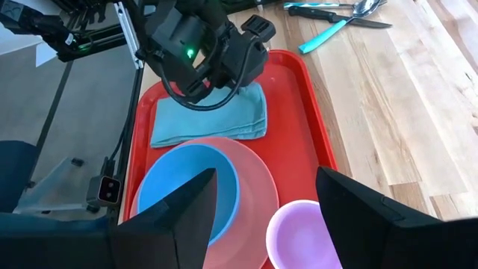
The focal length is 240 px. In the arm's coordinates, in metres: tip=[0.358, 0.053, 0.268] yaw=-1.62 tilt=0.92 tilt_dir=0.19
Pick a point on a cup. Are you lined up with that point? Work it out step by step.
Cup: at (303, 239)
Going straight down, the gripper lands at: (306, 238)
Gap right in the picture ≈ -0.003 m
Gap up in the picture ≈ -0.001 m
Picture right, in the arm's axes = (cos(yaw), sin(yaw)) = (cos(-1.62), sin(-1.62)) = (-0.049, -0.999)
Picture up, in the arm's axes = (-sin(yaw), cos(yaw)) = (0.999, -0.049)
Move = gap right × picture right + gap up × picture up = -0.003 × (-0.049, -0.999) + (-0.001) × (0.999, -0.049) = (-0.001, 0.003) m
Goal = tip + move = (0.358, 0.053) + (-0.001, 0.003) = (0.357, 0.056) m
Length of the move = √((-0.001)² + 0.003²) = 0.003 m
Lined up (within 0.02 m)? 0.003 < 0.02, so yes
